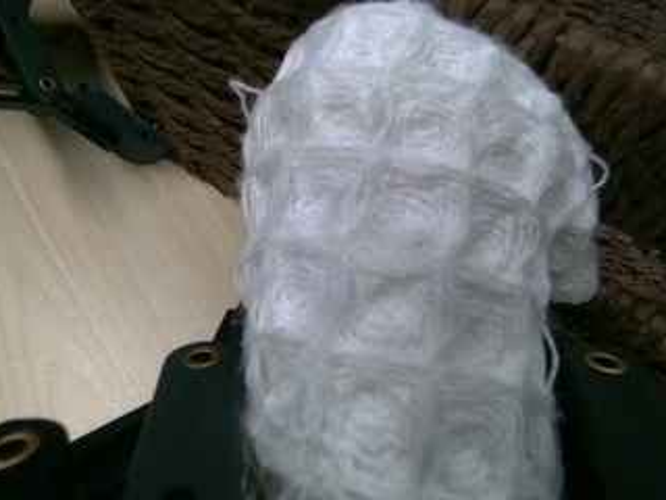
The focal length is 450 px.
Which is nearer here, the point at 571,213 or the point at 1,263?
the point at 571,213

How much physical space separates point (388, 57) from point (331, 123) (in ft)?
0.044

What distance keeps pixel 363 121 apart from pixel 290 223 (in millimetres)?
19

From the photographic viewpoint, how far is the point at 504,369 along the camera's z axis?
0.204ft

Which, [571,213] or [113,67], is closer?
[571,213]

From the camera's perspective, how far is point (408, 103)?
0.221 feet

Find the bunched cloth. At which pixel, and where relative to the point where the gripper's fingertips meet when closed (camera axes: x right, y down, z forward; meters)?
(411, 259), offset (0.003, -0.005, -0.049)

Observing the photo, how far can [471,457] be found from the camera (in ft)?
0.194

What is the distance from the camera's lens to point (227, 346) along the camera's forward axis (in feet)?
0.254

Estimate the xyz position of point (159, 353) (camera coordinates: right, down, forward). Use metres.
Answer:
(-0.063, 0.037, 0.163)

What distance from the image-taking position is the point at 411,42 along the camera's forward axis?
70mm

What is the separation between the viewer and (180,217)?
7.52 inches

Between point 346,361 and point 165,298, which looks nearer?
point 346,361

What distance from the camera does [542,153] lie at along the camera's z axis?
2.75 inches

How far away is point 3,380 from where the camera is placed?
157 mm

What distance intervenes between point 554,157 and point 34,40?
17.8 cm

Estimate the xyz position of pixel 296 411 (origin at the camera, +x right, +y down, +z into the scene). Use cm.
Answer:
(-0.5, 2.2, 6.2)
